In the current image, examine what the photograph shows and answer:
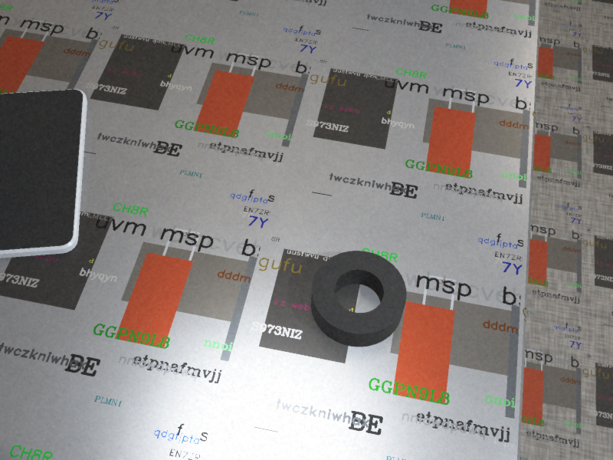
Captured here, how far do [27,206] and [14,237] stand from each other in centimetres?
2.6

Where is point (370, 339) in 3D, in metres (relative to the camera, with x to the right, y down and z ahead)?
(0.041, 0.069, 0.486)

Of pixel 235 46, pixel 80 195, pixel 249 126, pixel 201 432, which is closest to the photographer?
pixel 201 432

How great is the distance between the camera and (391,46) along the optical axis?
649 millimetres

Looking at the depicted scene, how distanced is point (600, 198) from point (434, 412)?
4.034 ft

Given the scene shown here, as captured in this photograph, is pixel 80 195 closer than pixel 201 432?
No

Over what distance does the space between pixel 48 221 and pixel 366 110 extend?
0.839 ft

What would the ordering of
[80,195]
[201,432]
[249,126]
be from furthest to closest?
[249,126] → [80,195] → [201,432]

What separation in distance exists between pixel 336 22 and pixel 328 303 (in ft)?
0.94

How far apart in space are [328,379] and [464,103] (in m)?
0.26

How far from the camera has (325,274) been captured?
19.73 inches

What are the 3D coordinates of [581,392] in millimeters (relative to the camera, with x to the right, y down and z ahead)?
(478, 282, 1333)

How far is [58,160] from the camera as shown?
561mm

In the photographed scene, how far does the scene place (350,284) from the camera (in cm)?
51.9

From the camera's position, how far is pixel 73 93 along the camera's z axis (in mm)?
599

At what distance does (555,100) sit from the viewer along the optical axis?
1718 millimetres

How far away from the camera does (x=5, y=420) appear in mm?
461

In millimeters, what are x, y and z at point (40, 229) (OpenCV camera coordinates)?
(-184, 0, 528)

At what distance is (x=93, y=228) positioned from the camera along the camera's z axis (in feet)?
1.77

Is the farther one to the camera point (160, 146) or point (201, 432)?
point (160, 146)

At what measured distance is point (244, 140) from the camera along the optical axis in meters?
0.59

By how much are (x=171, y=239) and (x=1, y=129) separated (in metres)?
0.16

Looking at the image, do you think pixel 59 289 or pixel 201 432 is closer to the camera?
pixel 201 432
